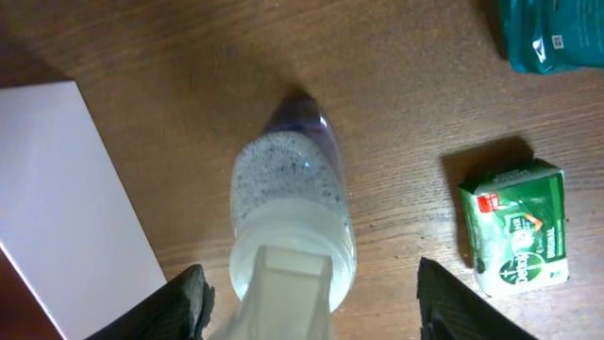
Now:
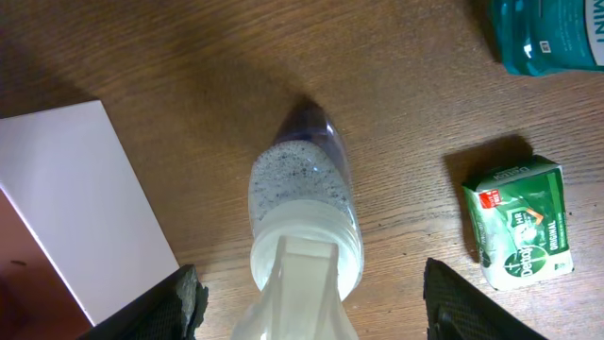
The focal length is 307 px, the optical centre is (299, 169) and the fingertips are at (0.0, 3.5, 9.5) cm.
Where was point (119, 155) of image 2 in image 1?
[95, 142]
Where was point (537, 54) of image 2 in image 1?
[548, 50]
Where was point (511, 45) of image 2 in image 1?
[519, 40]
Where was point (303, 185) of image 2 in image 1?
[292, 182]
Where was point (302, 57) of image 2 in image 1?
[296, 44]
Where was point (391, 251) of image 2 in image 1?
[382, 254]
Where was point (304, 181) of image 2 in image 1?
[293, 178]
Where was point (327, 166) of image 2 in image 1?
[320, 162]
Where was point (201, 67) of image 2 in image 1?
[187, 50]
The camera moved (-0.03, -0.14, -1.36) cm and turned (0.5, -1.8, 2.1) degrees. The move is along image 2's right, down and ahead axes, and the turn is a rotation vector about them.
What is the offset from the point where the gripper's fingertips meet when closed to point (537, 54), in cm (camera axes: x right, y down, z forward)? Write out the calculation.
Match in image 1: (548, 50)
Lens distortion: small
Corrected for the turn = (548, 50) rotated by (-0.5, 1.8, -2.1) degrees = (559, 41)
Shift in x = 559 - 537 = 22 px
Pixels from centre = 559 - 299 = 260 px
Depth = (focal length × move right - pixels from centre × move ahead) / shift = (307 × (-0.03) - 260 × (-1.36)) / 22 = (-9.21 - (-353.6)) / 22 = 344.39 / 22 = 15.7 cm
Right of the camera ≈ 12.3 cm
Down from the camera ≈ -6.0 cm
Offset = (right, down, depth) - fingertips = (12.3, -6.0, 15.7) - (0.0, 3.5, 9.5) = (12.3, -9.5, 6.2) cm
Between the fingers? no
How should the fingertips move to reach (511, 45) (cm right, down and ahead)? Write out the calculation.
Match in image 1: (519, 40)
Lens distortion: small
Corrected for the turn = (519, 40) rotated by (-0.5, 1.8, -2.1) degrees = (528, 32)
Shift in x = 528 - 511 = 17 px
Pixels from centre = 528 - 299 = 229 px
Depth = (focal length × move right - pixels from centre × move ahead) / shift = (307 × (-0.03) - 229 × (-1.36)) / 17 = (-9.21 - (-311.44)) / 17 = 302.23 / 17 = 17.8 cm
Right of the camera ≈ 12.5 cm
Down from the camera ≈ -7.2 cm
Offset = (right, down, depth) - fingertips = (12.5, -7.2, 17.8) - (0.0, 3.5, 9.5) = (12.5, -10.7, 8.3) cm
Between the fingers? no
